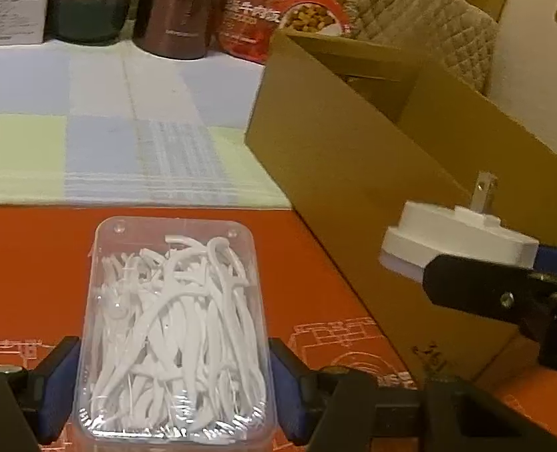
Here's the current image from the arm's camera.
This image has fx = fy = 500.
Q1. Report the depth value at the spot at column 471, row 269. Use cm. Format: JSON
A1. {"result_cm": 16.4}

Q2. Report the depth value at the spot at column 277, row 360. Use cm. Format: JSON
A2. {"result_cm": 13.4}

Q3. Report the depth value at the spot at column 376, row 216. Use cm. Format: JSON
A3. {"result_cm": 35.5}

